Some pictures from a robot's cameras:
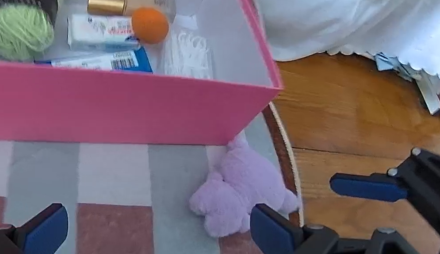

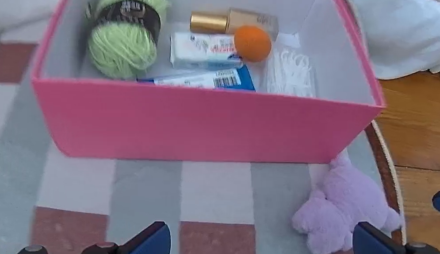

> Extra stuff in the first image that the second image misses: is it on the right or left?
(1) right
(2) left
(1)
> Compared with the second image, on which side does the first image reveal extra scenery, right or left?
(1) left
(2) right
(2)
